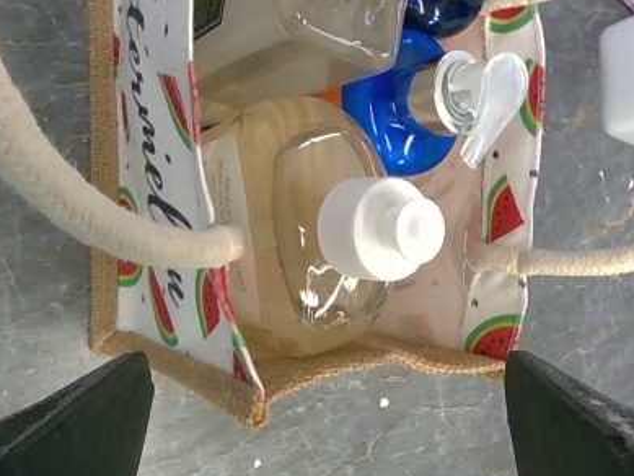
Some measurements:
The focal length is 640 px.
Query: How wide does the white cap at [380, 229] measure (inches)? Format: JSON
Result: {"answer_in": 1.4}
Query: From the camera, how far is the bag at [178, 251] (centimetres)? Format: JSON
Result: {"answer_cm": 15.8}
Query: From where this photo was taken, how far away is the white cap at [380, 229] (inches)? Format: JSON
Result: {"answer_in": 7.0}
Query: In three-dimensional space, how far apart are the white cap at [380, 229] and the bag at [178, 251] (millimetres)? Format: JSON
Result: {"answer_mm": 56}
